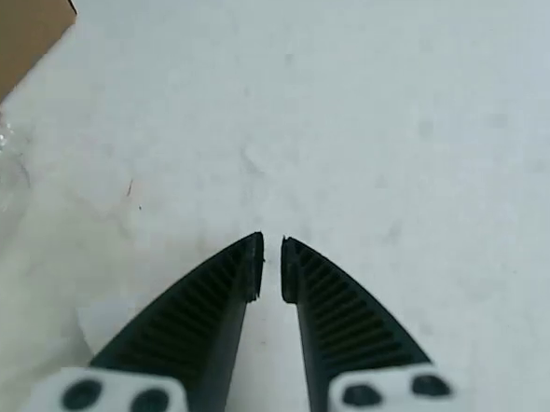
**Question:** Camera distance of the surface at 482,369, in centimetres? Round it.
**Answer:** 15 centimetres

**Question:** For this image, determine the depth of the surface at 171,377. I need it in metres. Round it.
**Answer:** 0.08 metres

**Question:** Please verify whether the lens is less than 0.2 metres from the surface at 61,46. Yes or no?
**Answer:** No

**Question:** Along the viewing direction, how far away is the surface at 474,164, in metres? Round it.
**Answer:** 0.19 metres

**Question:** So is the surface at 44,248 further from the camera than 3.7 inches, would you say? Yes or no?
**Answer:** Yes

